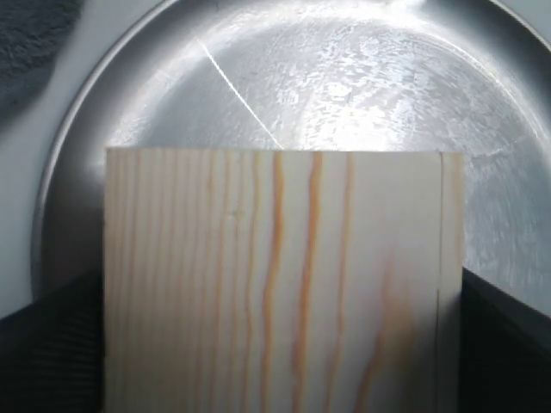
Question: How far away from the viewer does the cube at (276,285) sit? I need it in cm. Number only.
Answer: 8.7

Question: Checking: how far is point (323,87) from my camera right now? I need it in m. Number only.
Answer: 0.196

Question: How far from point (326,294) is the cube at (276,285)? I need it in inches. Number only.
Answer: 0.4

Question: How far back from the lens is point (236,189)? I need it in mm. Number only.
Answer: 87

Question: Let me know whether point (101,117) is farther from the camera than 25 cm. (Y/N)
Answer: N

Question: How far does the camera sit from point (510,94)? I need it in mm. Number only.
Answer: 210

